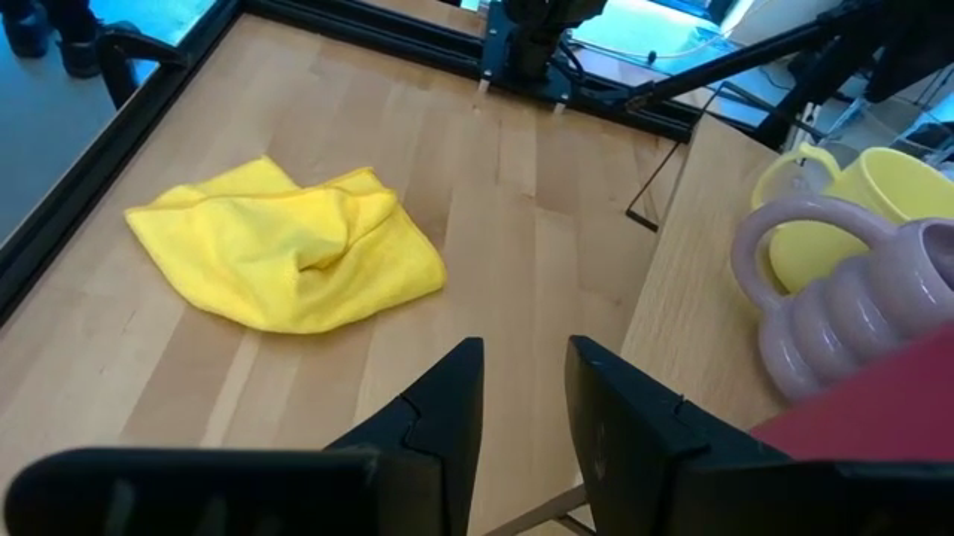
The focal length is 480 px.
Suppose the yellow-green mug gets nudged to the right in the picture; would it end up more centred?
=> no
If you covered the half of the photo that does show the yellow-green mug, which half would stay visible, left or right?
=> left
